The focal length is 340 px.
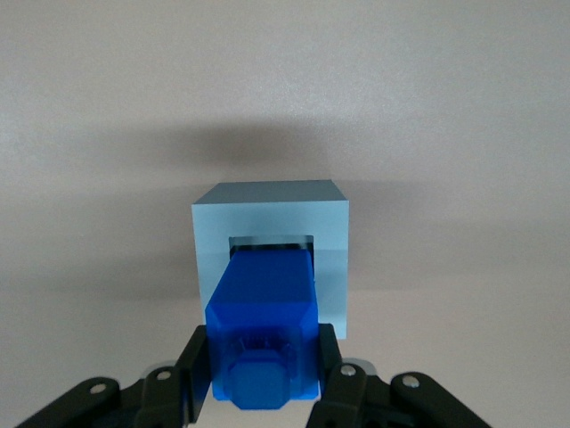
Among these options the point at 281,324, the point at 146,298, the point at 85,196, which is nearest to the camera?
the point at 281,324

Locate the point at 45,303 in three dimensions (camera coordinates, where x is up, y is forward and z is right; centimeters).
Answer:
(-7.8, 29.8, -21.3)

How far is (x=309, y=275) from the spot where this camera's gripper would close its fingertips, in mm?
34

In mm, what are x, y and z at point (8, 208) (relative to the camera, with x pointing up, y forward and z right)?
(5, 277, -229)

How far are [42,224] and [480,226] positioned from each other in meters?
0.36

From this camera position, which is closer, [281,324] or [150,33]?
[281,324]

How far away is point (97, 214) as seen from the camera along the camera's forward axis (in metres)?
0.28

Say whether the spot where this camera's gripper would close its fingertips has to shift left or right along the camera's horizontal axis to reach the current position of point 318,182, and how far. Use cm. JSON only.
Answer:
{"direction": "right", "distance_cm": 3.2}

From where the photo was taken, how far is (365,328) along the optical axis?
1.002 feet

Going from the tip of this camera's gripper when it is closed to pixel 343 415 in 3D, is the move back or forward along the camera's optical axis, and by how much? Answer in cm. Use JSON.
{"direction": "back", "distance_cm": 7.6}

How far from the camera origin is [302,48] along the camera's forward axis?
25.1 cm

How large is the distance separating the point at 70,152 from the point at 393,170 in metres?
0.26

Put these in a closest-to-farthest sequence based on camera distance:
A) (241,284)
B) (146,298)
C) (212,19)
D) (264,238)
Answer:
(241,284), (264,238), (212,19), (146,298)

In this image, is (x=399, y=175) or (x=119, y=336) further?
(x=119, y=336)

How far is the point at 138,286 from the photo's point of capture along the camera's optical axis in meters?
0.29

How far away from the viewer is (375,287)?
29.6cm

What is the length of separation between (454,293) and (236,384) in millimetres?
235

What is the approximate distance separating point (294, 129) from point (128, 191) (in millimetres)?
141

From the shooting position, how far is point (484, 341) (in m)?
0.31

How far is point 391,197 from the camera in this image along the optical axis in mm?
277

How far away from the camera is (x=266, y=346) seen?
13.9 cm

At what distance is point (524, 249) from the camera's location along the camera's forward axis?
0.29 meters

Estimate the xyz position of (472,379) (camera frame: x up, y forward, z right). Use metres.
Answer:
(-0.155, 0.319, 0.172)

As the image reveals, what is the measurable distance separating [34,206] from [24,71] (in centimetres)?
10.3

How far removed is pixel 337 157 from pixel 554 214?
0.615ft

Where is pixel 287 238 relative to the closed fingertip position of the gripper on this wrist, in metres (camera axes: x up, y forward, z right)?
(0.039, 0.052, 0.009)

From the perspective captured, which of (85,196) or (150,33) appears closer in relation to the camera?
(150,33)
